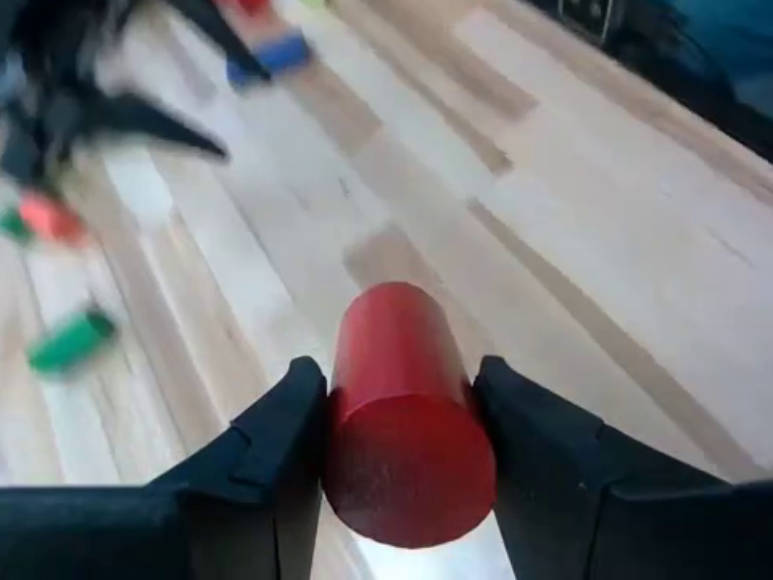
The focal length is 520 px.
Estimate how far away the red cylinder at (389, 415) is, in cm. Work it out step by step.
Real span ≈ 2.3 cm
Edges: (332, 415), (475, 415)
Span in the image = 475 − 332 = 143 px
Distance from the camera = focal length × real span / span in the image = 520 × 2.3 / 143 = 8.4 cm
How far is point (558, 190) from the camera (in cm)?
33.1
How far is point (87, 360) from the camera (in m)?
0.419
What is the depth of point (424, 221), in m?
0.358
